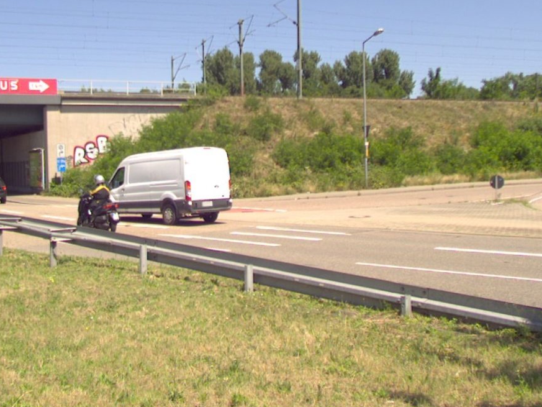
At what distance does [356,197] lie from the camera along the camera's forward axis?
111 ft

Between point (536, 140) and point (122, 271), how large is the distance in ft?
150

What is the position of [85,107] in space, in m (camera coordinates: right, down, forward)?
(-12.79, -6.44, 41.32)

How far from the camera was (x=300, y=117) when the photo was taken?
4532 cm

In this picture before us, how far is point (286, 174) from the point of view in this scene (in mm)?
37444

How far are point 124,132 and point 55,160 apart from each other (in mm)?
5679

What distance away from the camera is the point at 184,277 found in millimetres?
8568

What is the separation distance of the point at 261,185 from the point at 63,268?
25855mm

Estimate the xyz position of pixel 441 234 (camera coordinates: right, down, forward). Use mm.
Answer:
(4430, 781, 17140)

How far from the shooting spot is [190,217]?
19893 mm

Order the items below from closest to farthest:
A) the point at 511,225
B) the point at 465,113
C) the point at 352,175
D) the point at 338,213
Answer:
the point at 511,225, the point at 338,213, the point at 352,175, the point at 465,113

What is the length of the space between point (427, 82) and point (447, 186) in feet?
105

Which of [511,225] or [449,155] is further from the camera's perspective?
[449,155]

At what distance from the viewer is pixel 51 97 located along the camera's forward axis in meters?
40.3

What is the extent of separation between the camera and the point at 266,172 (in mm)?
37058

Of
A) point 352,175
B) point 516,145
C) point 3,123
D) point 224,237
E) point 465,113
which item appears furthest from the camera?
point 465,113

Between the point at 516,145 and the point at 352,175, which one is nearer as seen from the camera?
the point at 352,175

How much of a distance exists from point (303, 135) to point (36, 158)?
1900cm

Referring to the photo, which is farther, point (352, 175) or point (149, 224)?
point (352, 175)

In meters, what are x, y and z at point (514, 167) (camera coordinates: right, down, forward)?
(16.43, -2.44, 44.91)

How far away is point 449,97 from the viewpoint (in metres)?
68.5

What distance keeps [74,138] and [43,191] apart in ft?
13.7

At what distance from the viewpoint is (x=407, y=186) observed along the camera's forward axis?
125 ft
